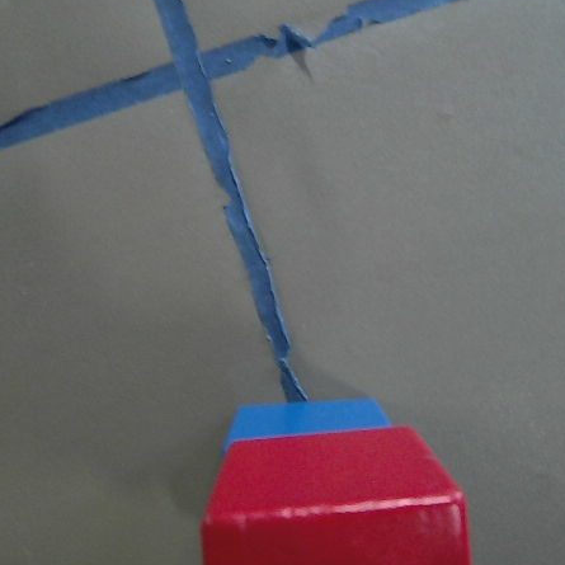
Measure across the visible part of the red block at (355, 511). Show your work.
Real span: about 5.2 cm
Endpoints: (206, 511), (465, 511)
Apparent span = 465 - 206 = 259 px
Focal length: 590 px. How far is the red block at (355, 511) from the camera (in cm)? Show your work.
Distance = focal length * real span / apparent span = 590 * 5.2 / 259 = 11.8 cm
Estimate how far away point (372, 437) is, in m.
0.153
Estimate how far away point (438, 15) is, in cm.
20.8
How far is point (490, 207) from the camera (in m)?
0.211
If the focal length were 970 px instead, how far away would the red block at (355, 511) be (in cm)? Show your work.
Distance = focal length * real span / apparent span = 970 * 5.2 / 259 = 19.5 cm
